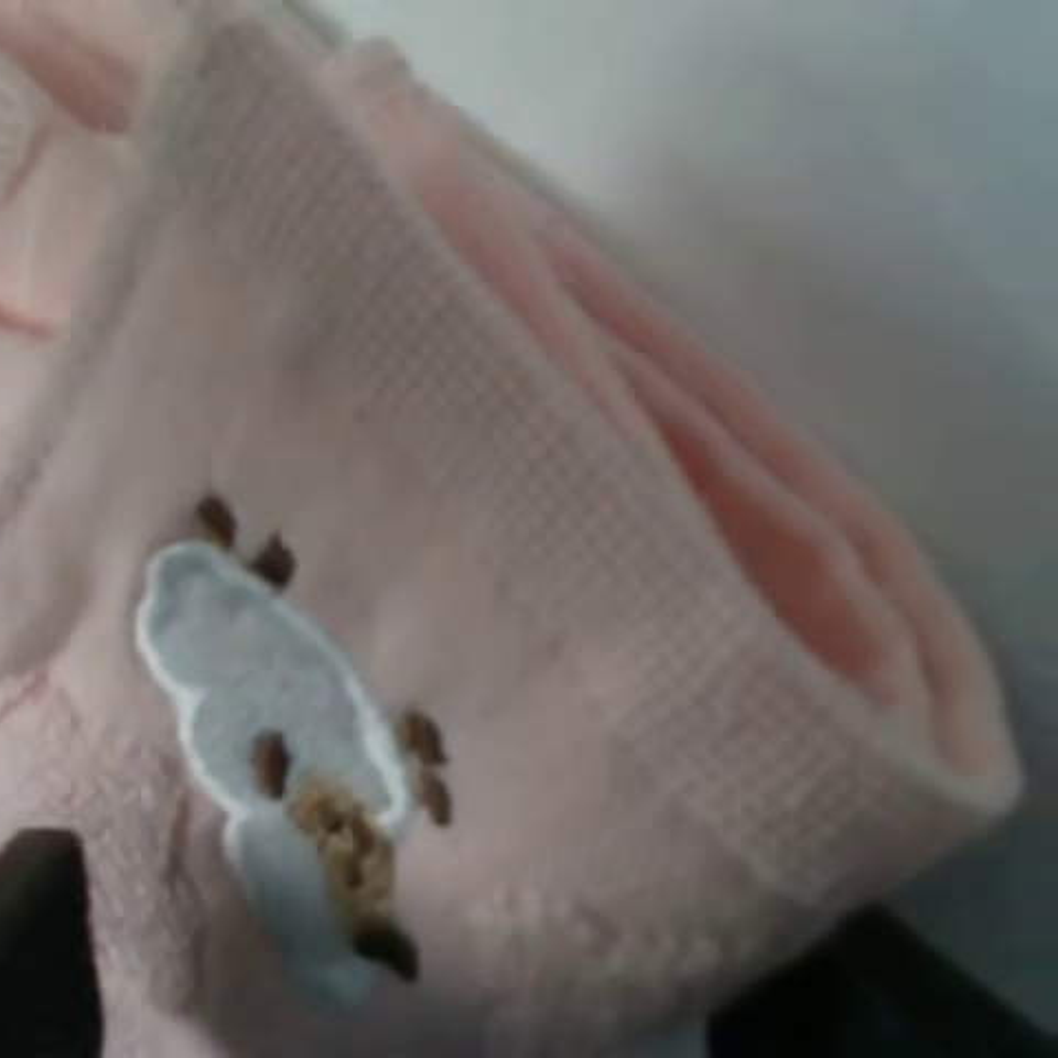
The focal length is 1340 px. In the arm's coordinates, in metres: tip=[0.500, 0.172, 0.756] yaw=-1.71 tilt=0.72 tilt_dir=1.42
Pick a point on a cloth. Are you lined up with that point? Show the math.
Cloth: pixel (331, 351)
Where the gripper would land if lowered straight down: (385, 867)
Offset right in the picture ≈ 0.002 m
Offset up in the picture ≈ 0.050 m
Picture right, in the arm's axes = (cos(yaw), sin(yaw)) = (cos(-1.71), sin(-1.71)) = (-0.139, -0.990)
Picture up, in the arm's axes = (-sin(yaw), cos(yaw)) = (0.990, -0.139)
Move = offset right * picture right + offset up * picture up = 0.002 * (-0.139, -0.990) + 0.050 * (0.990, -0.139) = (0.049, -0.009) m
Goal = tip + move = (0.500, 0.172) + (0.049, -0.009) = (0.549, 0.163) m
Length of the move = sqrt(0.049^2 + (-0.009)^2) = 0.050 m
Lined up (within 0.02 m)? 0.050 >= 0.02, so no
